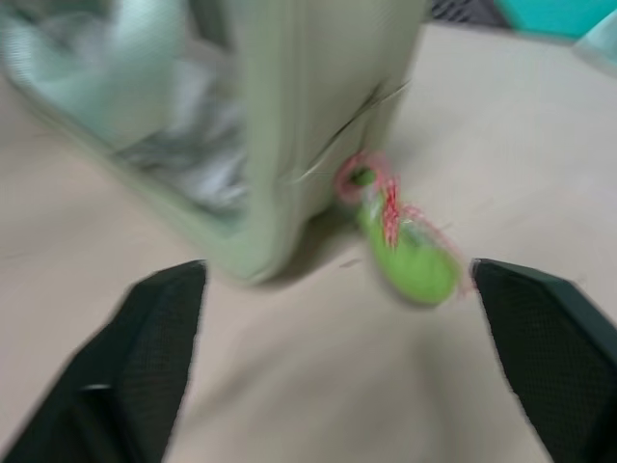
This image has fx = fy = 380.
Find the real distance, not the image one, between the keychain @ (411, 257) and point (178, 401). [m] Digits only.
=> 0.118
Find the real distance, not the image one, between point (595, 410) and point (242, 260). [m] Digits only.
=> 0.142
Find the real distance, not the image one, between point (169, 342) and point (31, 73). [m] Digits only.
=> 0.247
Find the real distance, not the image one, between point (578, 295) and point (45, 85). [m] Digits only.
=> 0.286
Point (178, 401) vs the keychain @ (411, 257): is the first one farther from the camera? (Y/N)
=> N
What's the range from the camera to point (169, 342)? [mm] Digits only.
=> 73
